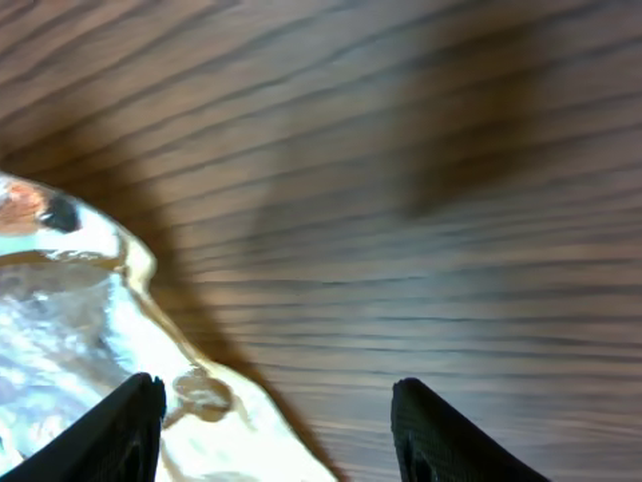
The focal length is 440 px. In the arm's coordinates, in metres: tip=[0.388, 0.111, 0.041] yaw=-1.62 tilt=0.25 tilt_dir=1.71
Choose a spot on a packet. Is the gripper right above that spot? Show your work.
Packet: pixel (6, 268)
Spot straight below the gripper: (325, 281)
Offset right in the picture ≈ -0.096 m
Offset up in the picture ≈ 0.004 m
Picture right, in the arm's axes = (cos(yaw), sin(yaw)) = (cos(-1.62), sin(-1.62)) = (-0.049, -0.999)
Picture up, in the arm's axes = (-sin(yaw), cos(yaw)) = (0.999, -0.049)
Move = offset right × picture right + offset up × picture up = -0.096 × (-0.049, -0.999) + 0.004 × (0.999, -0.049) = (0.009, 0.096) m
New position = tip + move = (0.388, 0.111) + (0.009, 0.096) = (0.397, 0.207) m
Distance to move = √(0.009² + 0.096²) = 0.096 m
Lined up (within 0.02 m)? 0.096 ≥ 0.02, so no
